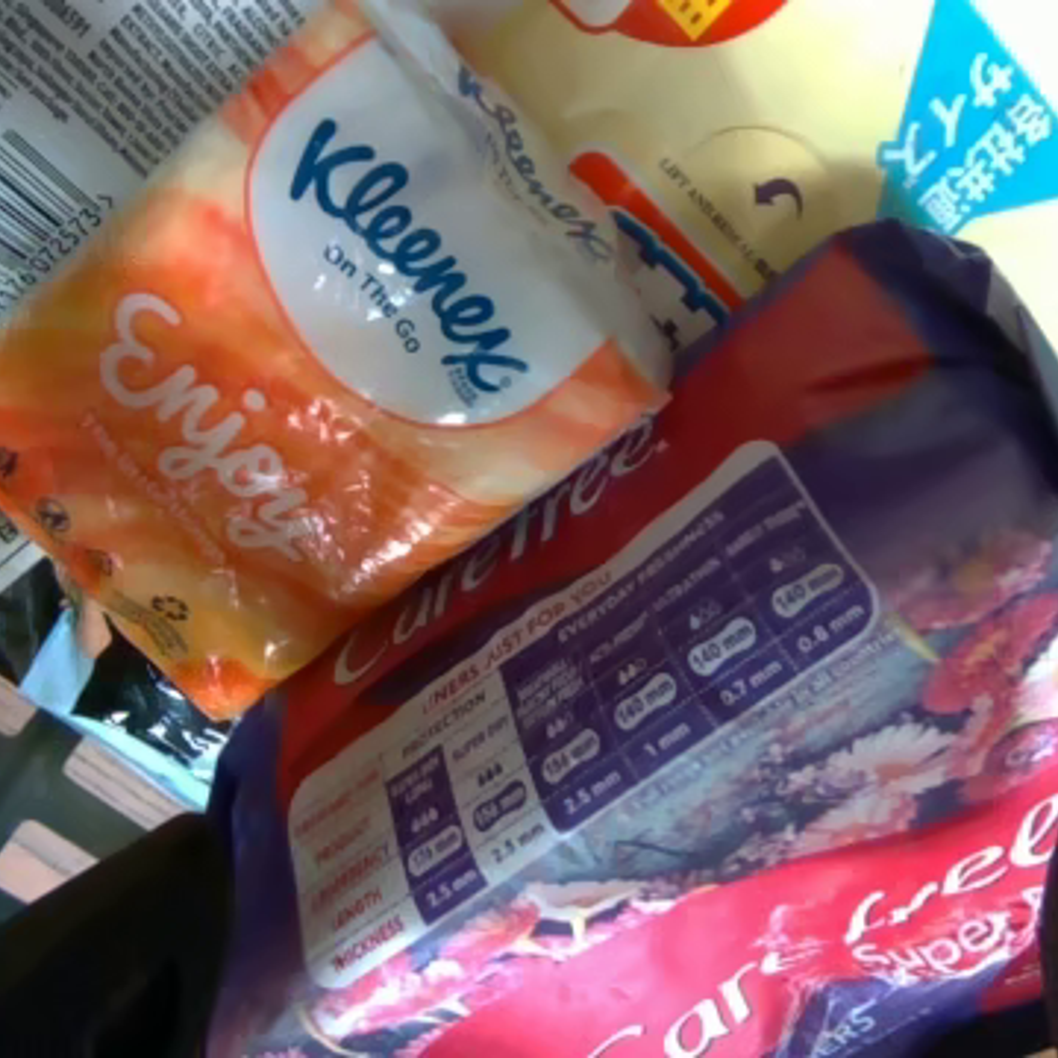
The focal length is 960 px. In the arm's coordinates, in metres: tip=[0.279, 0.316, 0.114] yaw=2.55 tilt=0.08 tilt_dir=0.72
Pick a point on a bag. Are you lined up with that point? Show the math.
Bag: pixel (941, 148)
Going straight down, the gripper lands at: (612, 866)
Error right in the picture ≈ 0.038 m
Error up in the picture ≈ 0.058 m
Picture right, in the arm's axes = (cos(yaw), sin(yaw)) = (cos(2.55), sin(2.55)) = (-0.830, 0.558)
Picture up, in the arm's axes = (-sin(yaw), cos(yaw)) = (-0.558, -0.830)
Move = error right × picture right + error up × picture up = 0.038 × (-0.830, 0.558) + 0.058 × (-0.558, -0.830) = (-0.064, -0.027) m
New position = tip + move = (0.279, 0.316) + (-0.064, -0.027) = (0.215, 0.289) m
Distance to move = √((-0.064)² + (-0.027)²) = 0.069 m
Lined up (within 0.02 m)? 0.069 ≥ 0.02, so no
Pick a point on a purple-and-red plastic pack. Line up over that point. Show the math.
Purple-and-red plastic pack: pixel (765, 733)
Going straight down, the gripper lands at: (612, 866)
Error right in the picture ≈ 0.014 m
Error up in the picture ≈ 0.015 m
Picture right, in the arm's axes = (cos(yaw), sin(yaw)) = (cos(2.55), sin(2.55)) = (-0.830, 0.558)
Picture up, in the arm's axes = (-sin(yaw), cos(yaw)) = (-0.558, -0.830)
Move = error right × picture right + error up × picture up = 0.014 × (-0.830, 0.558) + 0.015 × (-0.558, -0.830) = (-0.020, -0.005) m
New position = tip + move = (0.279, 0.316) + (-0.020, -0.005) = (0.259, 0.311) m
Distance to move = √((-0.020)² + (-0.005)²) = 0.021 m
Lined up before moving (within 0.02 m)? 0.021 ≥ 0.02, so no
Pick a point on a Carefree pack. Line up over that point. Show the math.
Carefree pack: pixel (703, 706)
Going straight down, the gripper lands at: (612, 866)
Error right in the picture ≈ 0.008 m
Error up in the picture ≈ 0.016 m
Picture right, in the arm's axes = (cos(yaw), sin(yaw)) = (cos(2.55), sin(2.55)) = (-0.830, 0.558)
Picture up, in the arm's axes = (-sin(yaw), cos(yaw)) = (-0.558, -0.830)
Move = error right × picture right + error up × picture up = 0.008 × (-0.830, 0.558) + 0.016 × (-0.558, -0.830) = (-0.016, -0.009) m
New position = tip + move = (0.279, 0.316) + (-0.016, -0.009) = (0.263, 0.307) m
Distance to move = √((-0.016)² + (-0.009)²) = 0.018 m
Lined up before moving (within 0.02 m)? 0.018 < 0.02, so yes
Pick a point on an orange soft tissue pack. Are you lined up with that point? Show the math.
Orange soft tissue pack: pixel (312, 383)
Going straight down, the gripper lands at: (612, 866)
Error right in the picture ≈ -0.033 m
Error up in the picture ≈ 0.040 m
Picture right, in the arm's axes = (cos(yaw), sin(yaw)) = (cos(2.55), sin(2.55)) = (-0.830, 0.558)
Picture up, in the arm's axes = (-sin(yaw), cos(yaw)) = (-0.558, -0.830)
Move = error right × picture right + error up × picture up = -0.033 × (-0.830, 0.558) + 0.040 × (-0.558, -0.830) = (0.005, -0.052) m
New position = tip + move = (0.279, 0.316) + (0.005, -0.052) = (0.284, 0.264) m
Distance to move = √(0.005² + (-0.052)²) = 0.052 m
Lined up (within 0.02 m)? 0.052 ≥ 0.02, so no
